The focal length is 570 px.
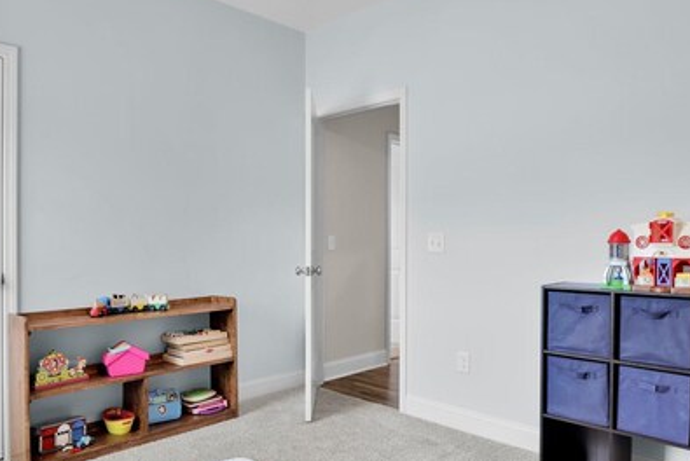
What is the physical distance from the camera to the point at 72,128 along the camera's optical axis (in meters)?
2.97

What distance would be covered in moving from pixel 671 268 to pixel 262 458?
6.66 feet

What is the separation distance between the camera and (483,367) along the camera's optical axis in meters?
3.21

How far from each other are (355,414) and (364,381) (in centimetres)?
86

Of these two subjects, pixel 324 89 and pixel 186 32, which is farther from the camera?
pixel 324 89

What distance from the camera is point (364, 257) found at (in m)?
4.78

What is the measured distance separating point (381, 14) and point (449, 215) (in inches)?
55.7

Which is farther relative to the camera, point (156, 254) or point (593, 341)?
point (156, 254)

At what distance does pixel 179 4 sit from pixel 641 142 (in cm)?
269

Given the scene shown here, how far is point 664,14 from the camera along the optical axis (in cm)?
263

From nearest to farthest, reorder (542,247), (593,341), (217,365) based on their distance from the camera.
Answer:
(593,341) → (542,247) → (217,365)

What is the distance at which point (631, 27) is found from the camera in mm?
2724

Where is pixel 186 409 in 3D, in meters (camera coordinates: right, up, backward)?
(-0.96, -1.08, -3.32)

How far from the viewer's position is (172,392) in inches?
129

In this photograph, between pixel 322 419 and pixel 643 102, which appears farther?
pixel 322 419

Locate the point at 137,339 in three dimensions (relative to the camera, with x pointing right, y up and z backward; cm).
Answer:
(-122, -64, -322)

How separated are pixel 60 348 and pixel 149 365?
48 centimetres

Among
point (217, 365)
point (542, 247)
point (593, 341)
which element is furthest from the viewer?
point (217, 365)

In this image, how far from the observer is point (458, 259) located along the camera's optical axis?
3.34 m

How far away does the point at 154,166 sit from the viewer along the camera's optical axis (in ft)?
10.9

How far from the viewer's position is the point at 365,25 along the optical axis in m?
3.85

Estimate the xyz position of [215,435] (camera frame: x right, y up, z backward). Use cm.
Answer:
(-73, -115, -309)

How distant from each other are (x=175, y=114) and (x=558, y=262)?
2344 mm
